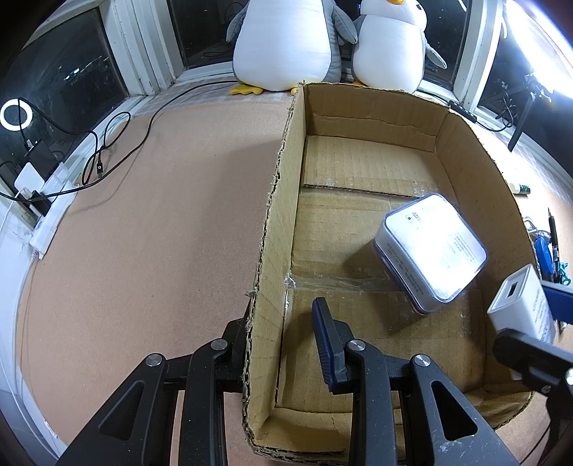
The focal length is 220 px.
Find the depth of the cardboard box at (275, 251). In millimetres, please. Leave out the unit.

106

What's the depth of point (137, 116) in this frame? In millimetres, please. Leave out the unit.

321

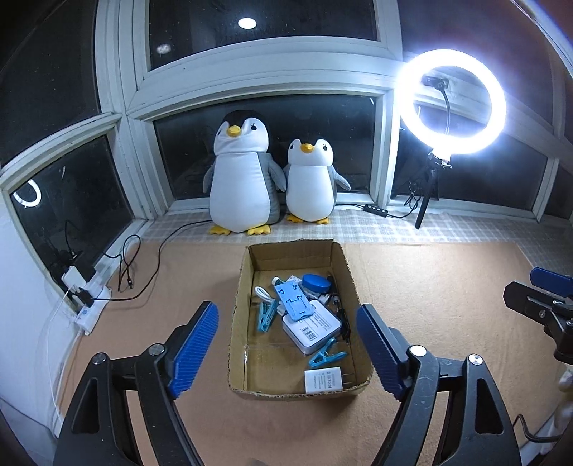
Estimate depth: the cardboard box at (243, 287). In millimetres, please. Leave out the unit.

347

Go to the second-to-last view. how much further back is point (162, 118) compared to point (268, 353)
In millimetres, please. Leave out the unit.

197

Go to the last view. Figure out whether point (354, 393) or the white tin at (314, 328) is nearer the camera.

point (354, 393)

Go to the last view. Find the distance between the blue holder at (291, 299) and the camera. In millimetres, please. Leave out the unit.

335

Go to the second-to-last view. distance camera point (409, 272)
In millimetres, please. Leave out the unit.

116

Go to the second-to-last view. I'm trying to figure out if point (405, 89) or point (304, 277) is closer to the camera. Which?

point (304, 277)

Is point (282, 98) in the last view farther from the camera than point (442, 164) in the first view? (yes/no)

Yes

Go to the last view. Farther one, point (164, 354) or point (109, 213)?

point (109, 213)

